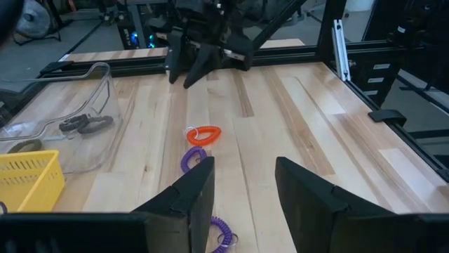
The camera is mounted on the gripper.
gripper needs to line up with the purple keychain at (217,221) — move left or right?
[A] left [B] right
A
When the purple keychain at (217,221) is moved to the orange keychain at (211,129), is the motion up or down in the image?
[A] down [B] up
B
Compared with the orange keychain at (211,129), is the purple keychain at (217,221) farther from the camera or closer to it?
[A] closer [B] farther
A
